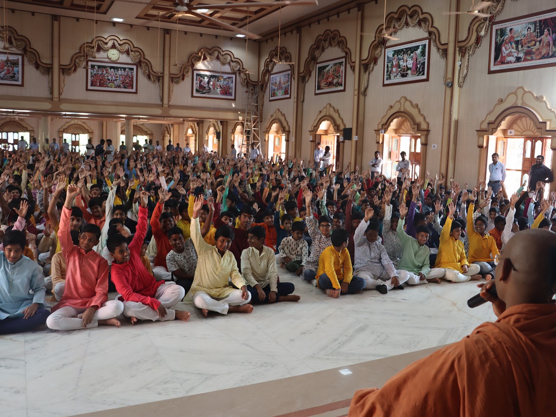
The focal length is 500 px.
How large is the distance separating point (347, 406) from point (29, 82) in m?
18.3

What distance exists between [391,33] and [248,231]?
1016 centimetres

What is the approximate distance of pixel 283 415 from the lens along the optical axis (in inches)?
97.3

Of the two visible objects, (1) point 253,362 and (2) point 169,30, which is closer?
(1) point 253,362

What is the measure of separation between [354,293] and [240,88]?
16.4 m

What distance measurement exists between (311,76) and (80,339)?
1494cm

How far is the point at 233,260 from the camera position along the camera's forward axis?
4533mm

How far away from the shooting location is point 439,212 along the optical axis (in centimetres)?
710

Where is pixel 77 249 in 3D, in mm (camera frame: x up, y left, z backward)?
(-329, 1593, -4017)

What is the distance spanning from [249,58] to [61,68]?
22.8ft

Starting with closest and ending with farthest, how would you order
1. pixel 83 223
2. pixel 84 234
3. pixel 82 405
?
pixel 82 405 → pixel 84 234 → pixel 83 223

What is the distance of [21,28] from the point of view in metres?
17.1

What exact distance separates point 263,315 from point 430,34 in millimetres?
10405

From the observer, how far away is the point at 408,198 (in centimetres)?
799

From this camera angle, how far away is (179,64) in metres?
19.2

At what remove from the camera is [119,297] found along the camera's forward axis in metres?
4.18

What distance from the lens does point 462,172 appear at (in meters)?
11.7

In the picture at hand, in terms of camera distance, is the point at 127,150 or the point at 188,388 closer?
the point at 188,388

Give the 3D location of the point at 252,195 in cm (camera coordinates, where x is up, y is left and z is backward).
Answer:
(21, 41, -818)

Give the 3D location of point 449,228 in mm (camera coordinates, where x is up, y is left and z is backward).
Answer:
(-218, -1911, -5545)

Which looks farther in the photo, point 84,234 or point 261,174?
point 261,174

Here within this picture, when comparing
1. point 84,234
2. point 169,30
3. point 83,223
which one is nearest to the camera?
point 84,234

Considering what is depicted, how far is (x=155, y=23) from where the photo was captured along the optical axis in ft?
60.1
